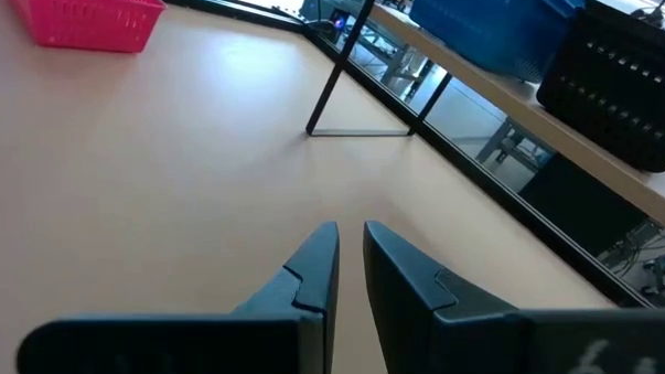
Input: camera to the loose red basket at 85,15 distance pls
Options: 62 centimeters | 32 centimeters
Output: 32 centimeters
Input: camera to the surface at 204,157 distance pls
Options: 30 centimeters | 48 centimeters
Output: 30 centimeters
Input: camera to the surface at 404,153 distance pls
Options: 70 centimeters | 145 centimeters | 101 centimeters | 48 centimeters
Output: 48 centimeters
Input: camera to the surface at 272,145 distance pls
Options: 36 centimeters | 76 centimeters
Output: 36 centimeters
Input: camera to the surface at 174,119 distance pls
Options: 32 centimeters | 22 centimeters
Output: 32 centimeters
